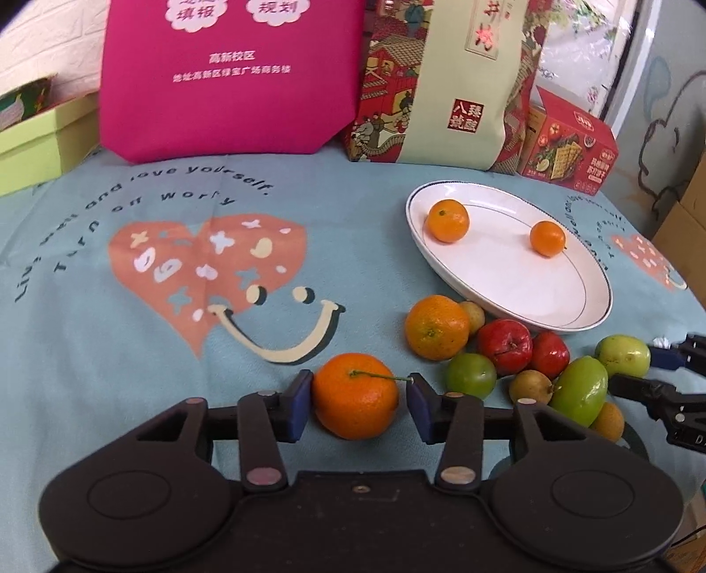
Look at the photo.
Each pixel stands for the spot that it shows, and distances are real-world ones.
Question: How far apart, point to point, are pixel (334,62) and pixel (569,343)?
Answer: Best guess: 14.0 in.

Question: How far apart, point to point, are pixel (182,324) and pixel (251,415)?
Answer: Best guess: 4.2 in.

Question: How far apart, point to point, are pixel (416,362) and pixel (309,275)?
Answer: Best guess: 3.5 in.

